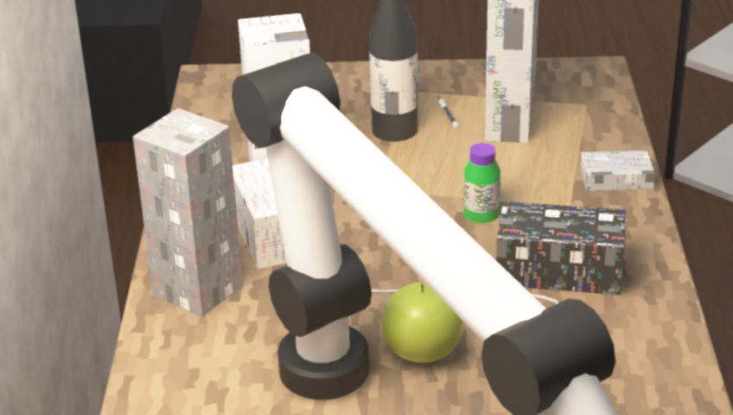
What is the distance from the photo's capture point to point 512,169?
1837 mm

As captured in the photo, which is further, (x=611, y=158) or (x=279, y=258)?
(x=611, y=158)

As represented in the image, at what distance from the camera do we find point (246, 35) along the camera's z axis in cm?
168.5

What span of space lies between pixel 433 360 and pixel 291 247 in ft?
0.66

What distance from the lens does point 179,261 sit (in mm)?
1576

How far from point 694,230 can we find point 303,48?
1.49 metres

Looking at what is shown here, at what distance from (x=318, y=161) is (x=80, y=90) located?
858 mm

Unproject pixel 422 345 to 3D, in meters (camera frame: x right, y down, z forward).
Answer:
(0.056, 0.137, 1.485)

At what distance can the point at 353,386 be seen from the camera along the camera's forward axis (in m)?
1.48

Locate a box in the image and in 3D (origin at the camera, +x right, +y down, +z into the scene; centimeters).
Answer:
(617, 170), at (30.0, -4.4, 178.5)

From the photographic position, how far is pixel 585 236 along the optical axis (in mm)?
1598

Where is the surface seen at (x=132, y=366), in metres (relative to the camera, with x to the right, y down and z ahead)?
(-0.241, 0.163, 1.535)

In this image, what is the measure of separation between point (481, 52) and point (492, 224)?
76.35 inches

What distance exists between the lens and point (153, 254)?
5.242 feet

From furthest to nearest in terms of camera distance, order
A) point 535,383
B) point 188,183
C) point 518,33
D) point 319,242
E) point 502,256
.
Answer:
point 518,33 > point 502,256 > point 188,183 > point 319,242 > point 535,383

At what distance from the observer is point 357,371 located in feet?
4.85

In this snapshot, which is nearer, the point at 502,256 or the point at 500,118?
the point at 502,256

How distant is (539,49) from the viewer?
3.63m
